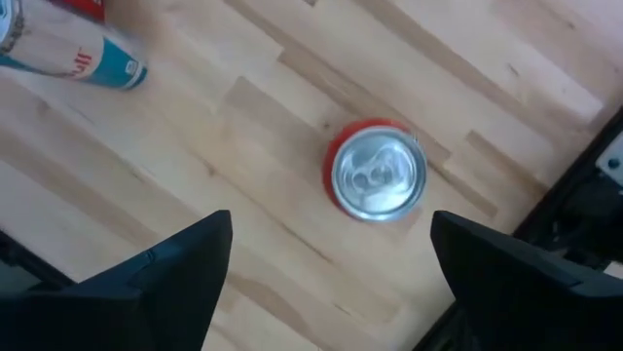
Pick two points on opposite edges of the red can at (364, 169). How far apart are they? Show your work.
Physical size ≈ 5.9 cm
Edge pixels: (322, 169), (425, 169)
Size in pixels = 425 − 322 = 103 px
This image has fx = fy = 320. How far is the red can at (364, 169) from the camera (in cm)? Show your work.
Depth = focal length × physical size / size in pixels = 320 × 5.9 / 103 = 18.3 cm
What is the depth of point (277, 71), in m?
0.29
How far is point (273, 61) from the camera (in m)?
0.29
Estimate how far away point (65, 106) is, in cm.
30.6
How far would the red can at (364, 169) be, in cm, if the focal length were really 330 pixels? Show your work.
Depth = focal length × physical size / size in pixels = 330 × 5.9 / 103 = 18.9 cm
